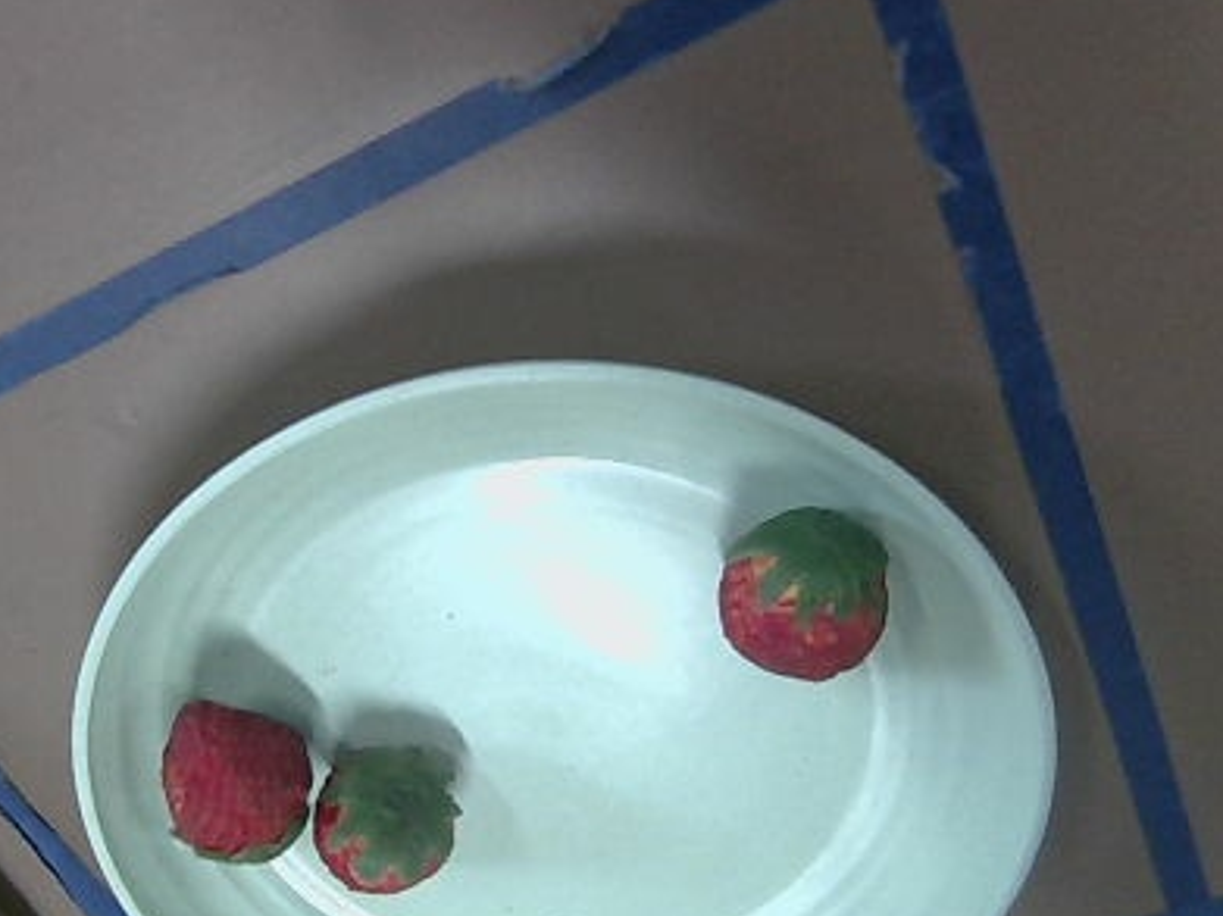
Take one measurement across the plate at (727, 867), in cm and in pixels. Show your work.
Real size: about 19.3 cm
Opposite edges: (73, 742), (1052, 742)
Size in pixels = 1052 - 73 = 979 px
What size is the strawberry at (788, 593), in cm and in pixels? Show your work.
Real size: about 2.9 cm
Opposite edges: (720, 593), (886, 593)
Size in pixels = 886 - 720 = 166 px
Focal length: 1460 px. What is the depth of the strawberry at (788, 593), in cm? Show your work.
Depth = focal length * real size / size in pixels = 1460 * 2.9 / 166 = 25.5 cm
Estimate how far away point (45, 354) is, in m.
0.27
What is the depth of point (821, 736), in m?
0.31
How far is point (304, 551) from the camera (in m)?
0.28
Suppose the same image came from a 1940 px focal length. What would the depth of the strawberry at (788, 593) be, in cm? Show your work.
Depth = focal length * real size / size in pixels = 1940 * 2.9 / 166 = 33.9 cm
